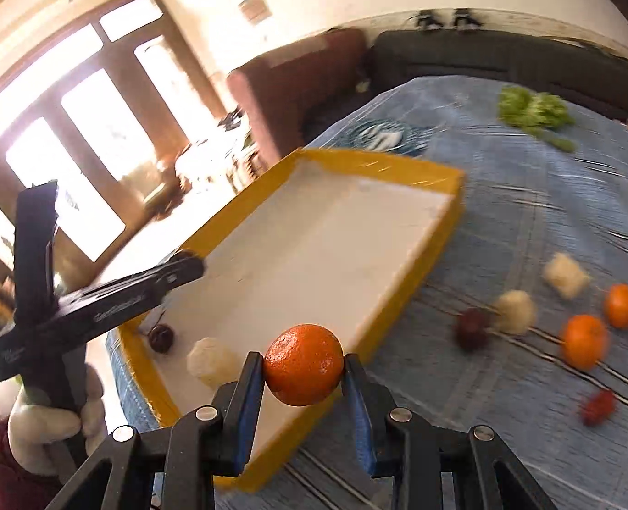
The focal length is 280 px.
how far between the point at 162,140 and the point at 145,134
Answer in feet.
Answer:
The point at 162,140 and the point at 145,134 sit about 0.7 ft from each other.
Okay, how far behind the point at 470,319 does the point at 253,133 sit (feet)?
Answer:
The range offset of the point at 253,133 beyond the point at 470,319 is 4.0 ft.
Checking: how far is the point at 373,52 from my camera right now (feet)?
Answer:
The point at 373,52 has a depth from the camera of 4.3 ft.
